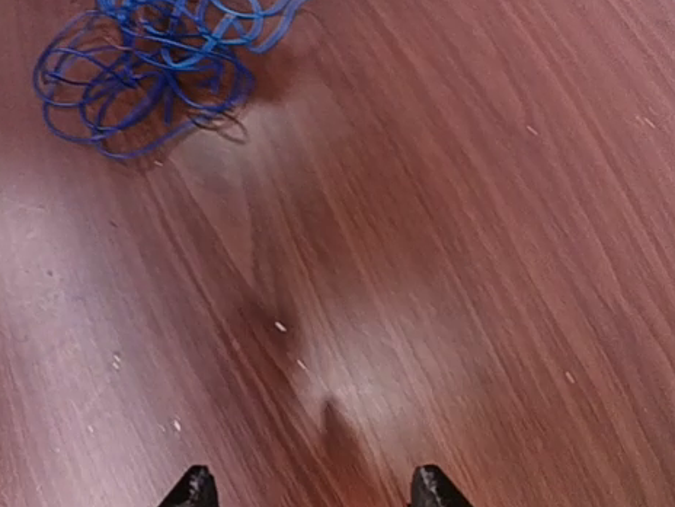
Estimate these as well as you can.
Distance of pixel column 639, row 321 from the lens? That's 26.0 cm.
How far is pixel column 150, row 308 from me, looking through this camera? It's roughly 24.9 cm from the lens.
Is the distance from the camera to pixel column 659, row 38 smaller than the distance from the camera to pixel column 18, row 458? no
